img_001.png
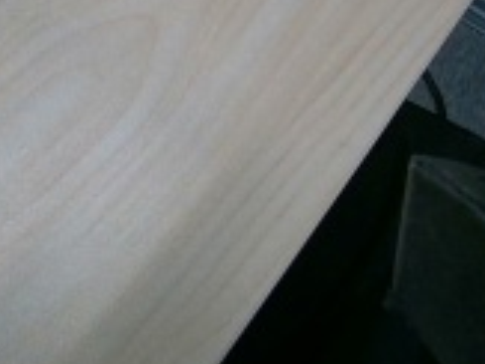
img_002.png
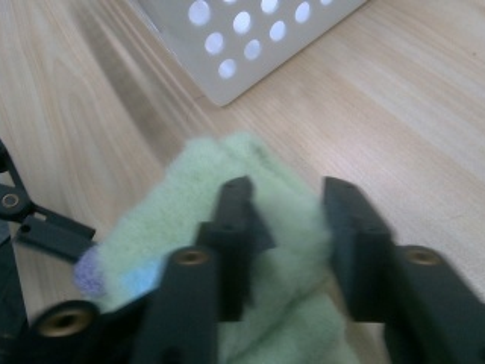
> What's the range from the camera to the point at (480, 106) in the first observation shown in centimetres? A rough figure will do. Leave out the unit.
110
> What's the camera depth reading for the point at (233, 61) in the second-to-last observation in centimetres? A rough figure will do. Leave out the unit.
16
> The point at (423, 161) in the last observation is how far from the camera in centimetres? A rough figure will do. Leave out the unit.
13
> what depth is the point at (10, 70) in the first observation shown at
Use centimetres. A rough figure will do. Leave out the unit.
14
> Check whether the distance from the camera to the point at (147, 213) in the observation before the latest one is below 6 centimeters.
No.
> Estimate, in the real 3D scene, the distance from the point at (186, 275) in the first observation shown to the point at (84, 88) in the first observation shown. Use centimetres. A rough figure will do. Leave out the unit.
5
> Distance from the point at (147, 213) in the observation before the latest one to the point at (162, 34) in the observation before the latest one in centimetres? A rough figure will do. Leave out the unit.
5
